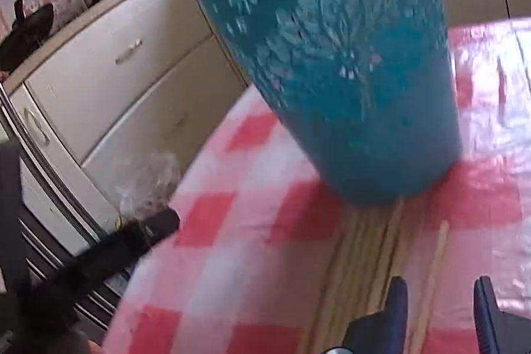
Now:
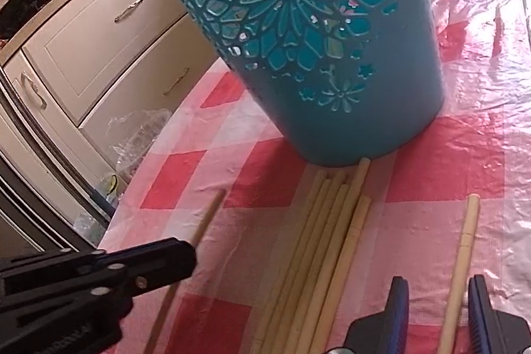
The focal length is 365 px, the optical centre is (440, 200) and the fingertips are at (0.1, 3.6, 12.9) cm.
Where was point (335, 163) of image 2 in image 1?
[372, 203]
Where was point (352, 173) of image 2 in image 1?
[389, 211]
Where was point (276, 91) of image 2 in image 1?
[320, 141]
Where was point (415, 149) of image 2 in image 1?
[443, 189]
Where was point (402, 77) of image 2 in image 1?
[430, 127]
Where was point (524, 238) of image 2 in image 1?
out of view
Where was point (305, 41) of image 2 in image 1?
[353, 99]
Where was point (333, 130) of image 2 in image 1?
[372, 174]
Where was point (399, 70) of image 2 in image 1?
[427, 121]
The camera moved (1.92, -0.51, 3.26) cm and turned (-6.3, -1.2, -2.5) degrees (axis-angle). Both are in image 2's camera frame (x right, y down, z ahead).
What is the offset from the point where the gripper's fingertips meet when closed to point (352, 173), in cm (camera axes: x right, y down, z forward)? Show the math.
In image 1: (389, 211)
Lens distortion: small
Without the rotation = (389, 211) rotated by (6.3, 1.2, 2.5) degrees = (397, 169)
Disparity in x = 397 - 352 = 45 px
Pixels from centre = 397 - 440 = -43 px
Depth = (focal length · move right - pixels from centre · move ahead) / disparity = (365 · 1.92 - (-43) · 3.26) / 45 = (700.8 - (-140.18)) / 45 = 840.98 / 45 = 18.7 cm
Right of the camera = (x - centre x) · depth / focal length = (352 - 440) · 18.7 / 365 = -4.5 cm
Down from the camera = (y - centre y) · depth / focal length = (173 - 200) · 18.7 / 365 = -1.4 cm
From the fingertips = (right, down, depth) - fingertips = (-4.5, -1.4, 18.7) - (0.1, 3.6, 12.9) = (-4.6, -5.0, 5.8) cm
Would the fingertips close on that exact spot? no
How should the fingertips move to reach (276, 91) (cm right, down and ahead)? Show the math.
In image 1: (320, 141)
Lens distortion: too large to triangulate
Estimated depth ≈ 14.6 cm
Right of the camera ≈ -7.3 cm
Down from the camera ≈ -4.9 cm
From the fingertips = (right, down, depth) - fingertips = (-7.3, -4.9, 14.6) - (0.1, 3.6, 12.9) = (-7.4, -8.5, 1.7) cm
Would the fingertips close on that exact spot? no
